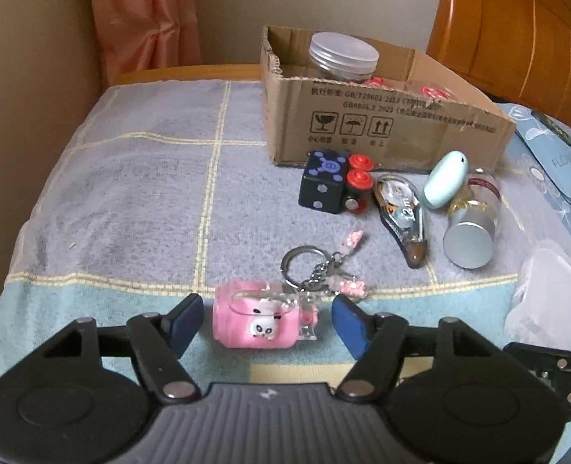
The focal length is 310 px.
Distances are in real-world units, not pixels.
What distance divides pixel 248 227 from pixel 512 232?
0.250 metres

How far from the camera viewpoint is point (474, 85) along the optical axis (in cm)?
71.2

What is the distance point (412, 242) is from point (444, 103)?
0.402ft

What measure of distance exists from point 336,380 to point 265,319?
0.054 meters

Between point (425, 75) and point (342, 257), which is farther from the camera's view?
point (425, 75)

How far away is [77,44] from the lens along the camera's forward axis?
0.429m

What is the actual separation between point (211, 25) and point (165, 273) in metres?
0.885

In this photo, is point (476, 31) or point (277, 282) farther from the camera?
point (476, 31)

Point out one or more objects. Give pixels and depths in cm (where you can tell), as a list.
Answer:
- correction tape (403, 211): 21.6 cm
- pink panda keychain bottle (260, 319): 12.8 cm
- cardboard box (386, 117): 22.0 cm
- wooden headboard (517, 15)
- clear lidded jar (343, 56)
- mint oval case (445, 178): 20.7 cm

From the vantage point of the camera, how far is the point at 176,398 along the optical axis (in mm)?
54

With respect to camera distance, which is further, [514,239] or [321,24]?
[321,24]

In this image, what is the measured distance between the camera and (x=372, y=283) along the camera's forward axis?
0.184 m

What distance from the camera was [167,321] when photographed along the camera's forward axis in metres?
0.101

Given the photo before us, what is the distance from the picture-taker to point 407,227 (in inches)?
8.16

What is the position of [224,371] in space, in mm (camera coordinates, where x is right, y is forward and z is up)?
(-30, 138, -70)

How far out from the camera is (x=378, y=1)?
70.6 cm

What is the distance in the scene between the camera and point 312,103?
20.6 centimetres

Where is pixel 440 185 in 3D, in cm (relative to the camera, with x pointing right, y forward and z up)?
(11.9, 21.1, 3.5)
